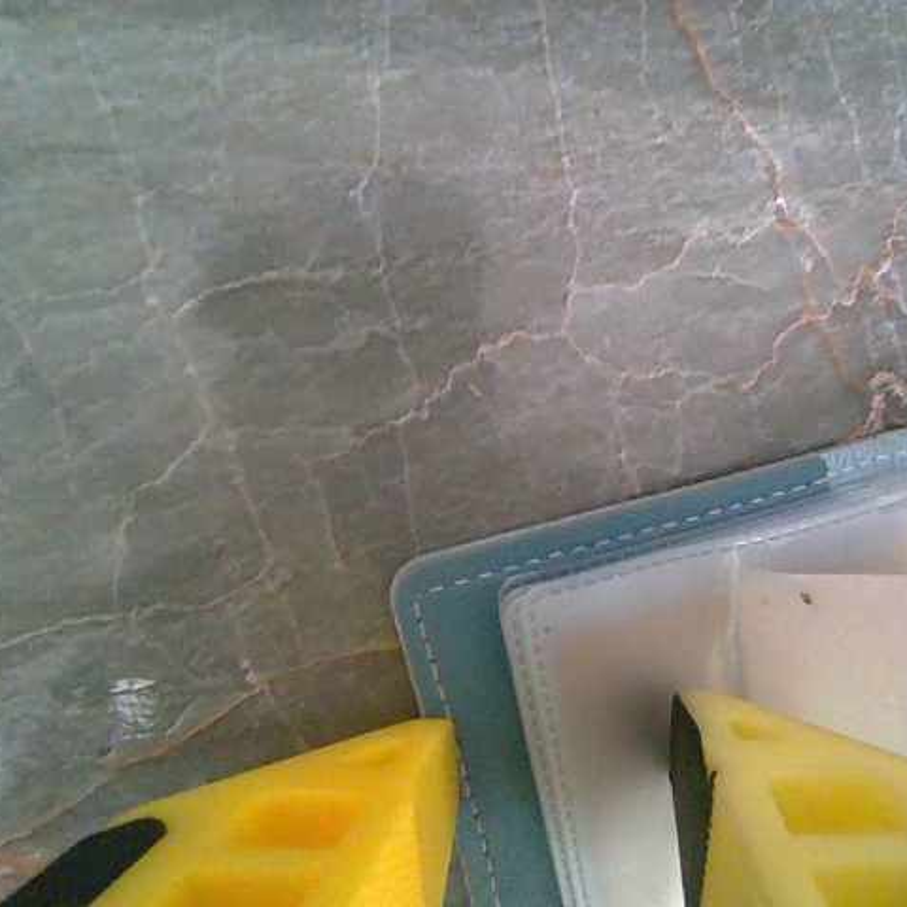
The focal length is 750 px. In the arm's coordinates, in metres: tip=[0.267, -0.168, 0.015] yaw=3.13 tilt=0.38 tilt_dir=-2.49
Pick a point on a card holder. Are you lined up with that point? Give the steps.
Card holder: at (713, 516)
Spot straight below the gripper: (559, 727)
Offset right in the image ≈ 0.022 m
Offset up in the image ≈ 0.025 m
Image right, in the arm's axes = (cos(yaw), sin(yaw)) = (cos(3.13), sin(3.13)) = (-1.000, 0.012)
Image up, in the arm's axes = (-sin(yaw), cos(yaw)) = (-0.012, -1.000)
Move = offset right · image right + offset up · image up = 0.022 · (-1.000, 0.012) + 0.025 · (-0.012, -1.000) = (-0.022, -0.025) m
New position = tip + move = (0.267, -0.168) + (-0.022, -0.025) = (0.245, -0.193) m
Distance to move = √((-0.022)² + (-0.025)²) = 0.033 m
Lined up (within 0.02 m)? 0.033 ≥ 0.02, so no
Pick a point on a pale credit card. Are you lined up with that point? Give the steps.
Pale credit card: at (902, 700)
Spot straight below the gripper: (559, 727)
Offset right in the image ≈ 0.036 m
Offset up in the image ≈ 0.007 m
Image right, in the arm's axes = (cos(yaw), sin(yaw)) = (cos(3.13), sin(3.13)) = (-1.000, 0.012)
Image up, in the arm's axes = (-sin(yaw), cos(yaw)) = (-0.012, -1.000)
Move = offset right · image right + offset up · image up = 0.036 · (-1.000, 0.012) + 0.007 · (-0.012, -1.000) = (-0.036, -0.007) m
New position = tip + move = (0.267, -0.168) + (-0.036, -0.007) = (0.231, -0.175) m
Distance to move = √((-0.036)² + (-0.007)²) = 0.037 m
Lined up (within 0.02 m)? 0.037 ≥ 0.02, so no
